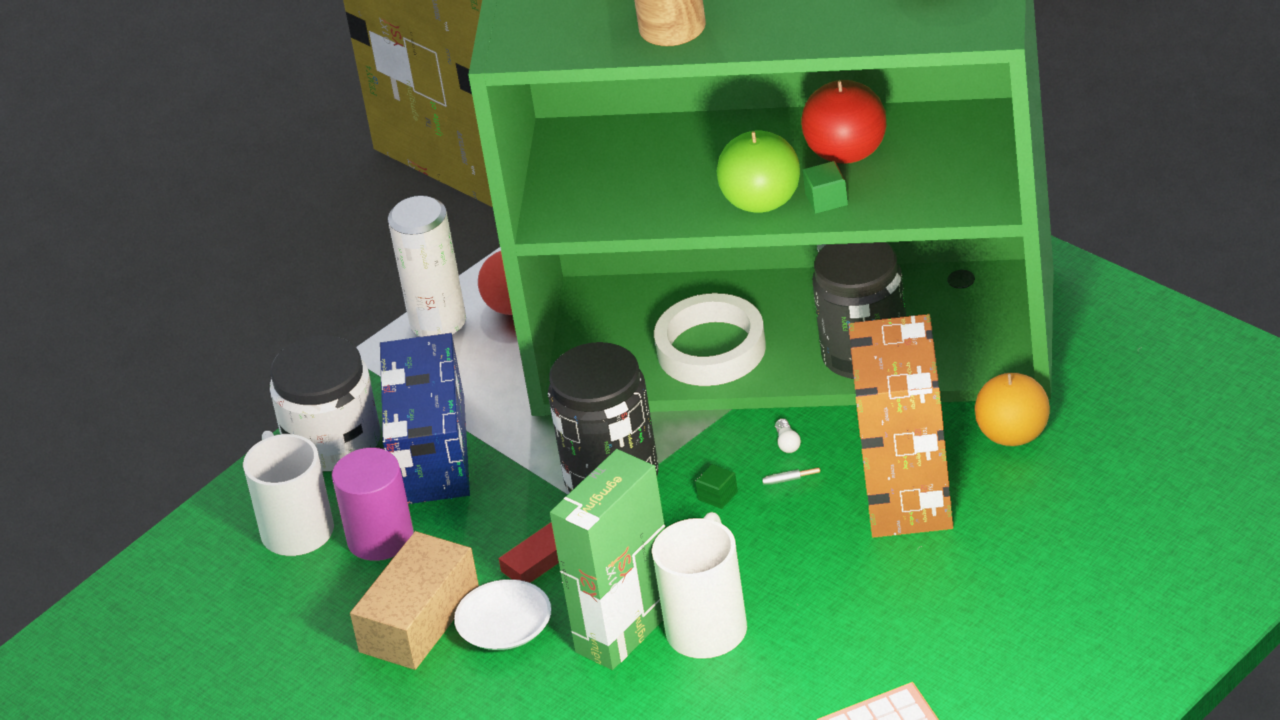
The range from the camera to the bulb at 787,437 is 3.76 m.
From the viewpoint of this photo, the box at 901,425 is 3.59 m away.
Seen from the camera, the block at 716,486 lies at a depth of 3.71 m.
Taking depth into account, the block at 716,486 and the box at 901,425 are 0.20 m apart.
